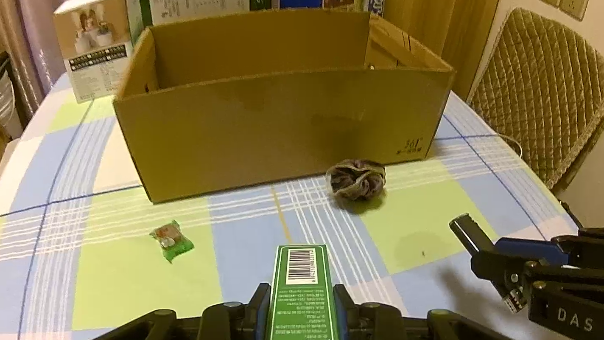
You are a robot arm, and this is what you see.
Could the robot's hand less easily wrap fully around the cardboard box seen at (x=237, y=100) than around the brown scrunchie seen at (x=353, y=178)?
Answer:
Yes
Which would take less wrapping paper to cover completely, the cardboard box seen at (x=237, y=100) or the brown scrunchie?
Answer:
The brown scrunchie
